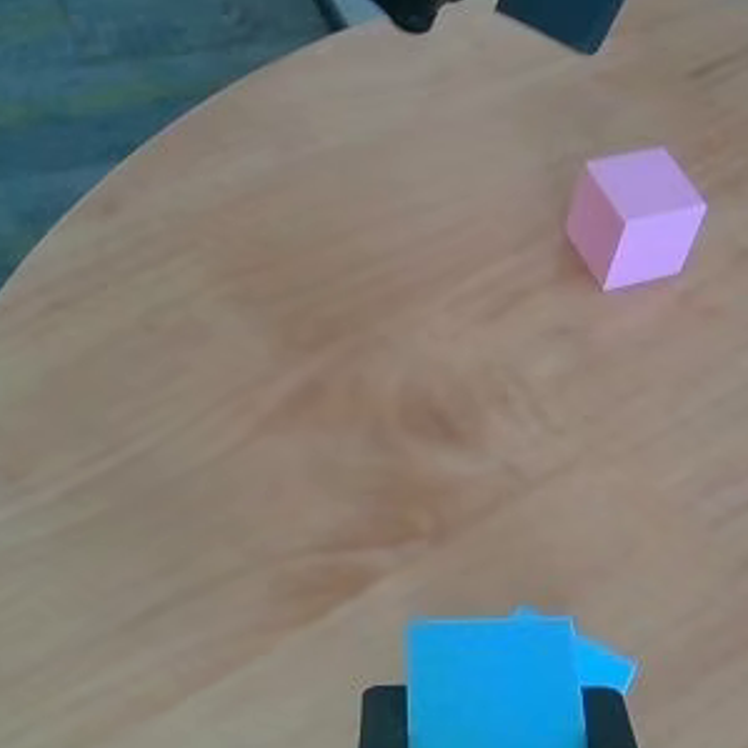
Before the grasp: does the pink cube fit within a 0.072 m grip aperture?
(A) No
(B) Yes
(B)
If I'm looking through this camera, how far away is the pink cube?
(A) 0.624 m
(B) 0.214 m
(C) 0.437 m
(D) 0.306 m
(D)
